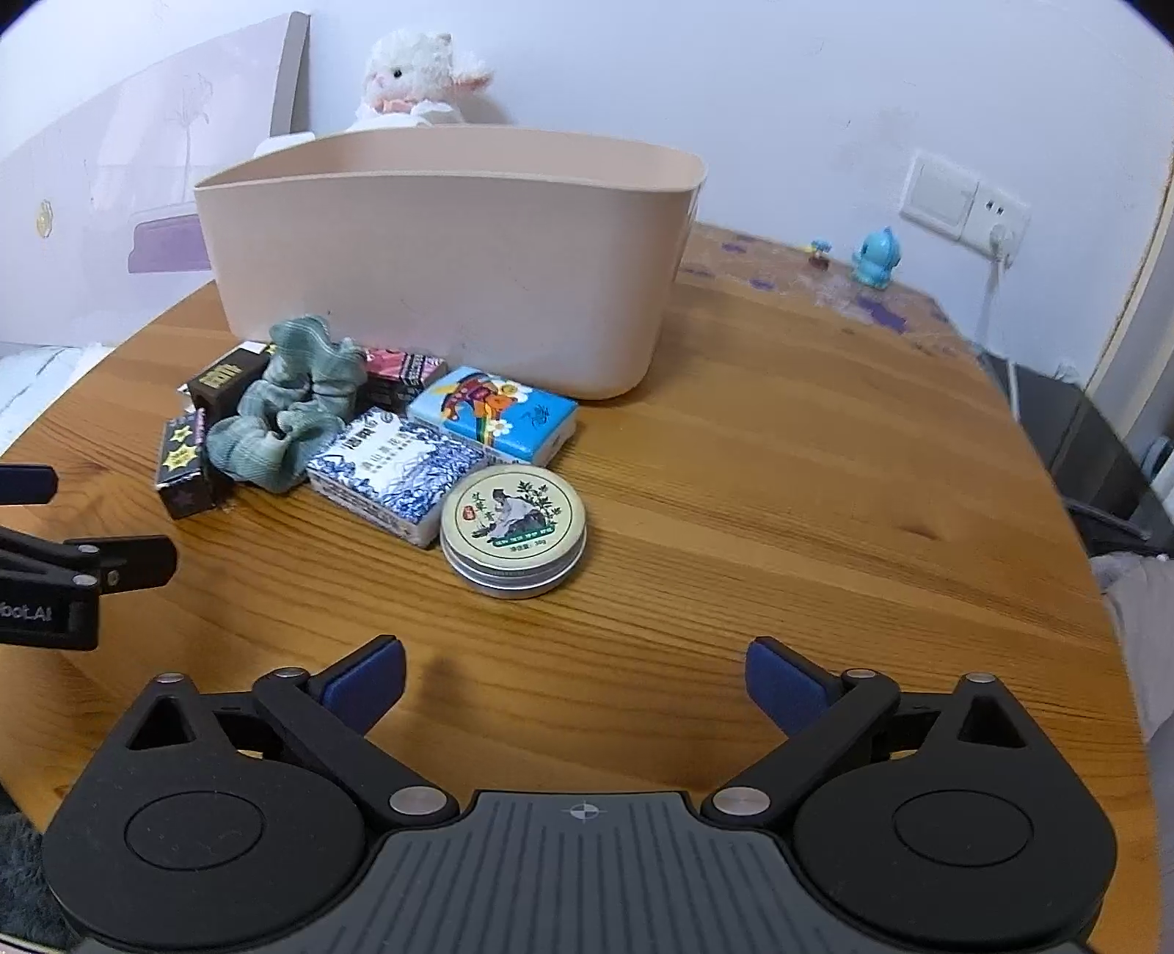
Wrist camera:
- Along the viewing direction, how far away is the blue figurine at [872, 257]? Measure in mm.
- Around 503 millimeters.
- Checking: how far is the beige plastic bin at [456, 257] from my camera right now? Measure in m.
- Around 0.223 meters.
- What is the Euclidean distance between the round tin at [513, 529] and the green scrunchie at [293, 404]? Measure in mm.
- Around 133 millimeters.
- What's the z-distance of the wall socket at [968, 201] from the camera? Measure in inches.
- Around 18.0 inches.
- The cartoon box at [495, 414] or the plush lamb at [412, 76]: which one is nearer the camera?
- The cartoon box.
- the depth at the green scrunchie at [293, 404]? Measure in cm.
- Around 23.2 centimeters.
